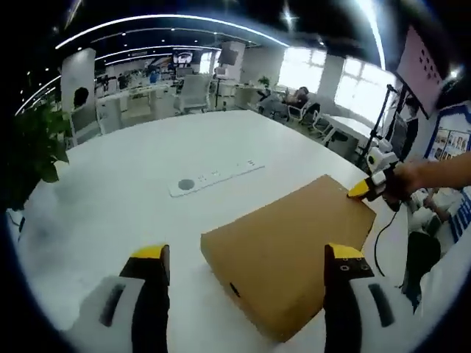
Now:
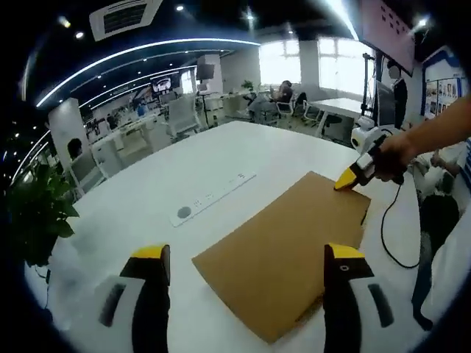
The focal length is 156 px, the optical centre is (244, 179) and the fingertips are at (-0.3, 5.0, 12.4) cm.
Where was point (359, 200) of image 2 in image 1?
[364, 213]
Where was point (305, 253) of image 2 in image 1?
[308, 252]
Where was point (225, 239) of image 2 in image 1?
[233, 223]
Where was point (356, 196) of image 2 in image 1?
[363, 209]
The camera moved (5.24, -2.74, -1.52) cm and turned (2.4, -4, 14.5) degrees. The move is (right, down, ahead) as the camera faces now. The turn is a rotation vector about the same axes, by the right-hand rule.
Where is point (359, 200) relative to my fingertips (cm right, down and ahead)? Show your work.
In image 1: (364, 213)
Lens distortion: too large to triangulate
Estimated depth ~ 23.5 cm
Right of the camera ~ 21.9 cm
Down from the camera ~ 4.0 cm
Offset = (right, down, depth) - fingertips = (21.9, 4.0, 23.5) - (-0.3, 5.0, 12.4) = (22.2, -1.0, 11.1) cm
Between the fingers? no
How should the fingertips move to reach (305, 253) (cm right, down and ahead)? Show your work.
In image 1: (308, 252)
Lens distortion: too large to triangulate
Estimated depth ~ 18.0 cm
Right of the camera ~ 8.1 cm
Down from the camera ~ 9.9 cm
Offset = (right, down, depth) - fingertips = (8.1, 9.9, 18.0) - (-0.3, 5.0, 12.4) = (8.4, 4.9, 5.6) cm
Between the fingers? no
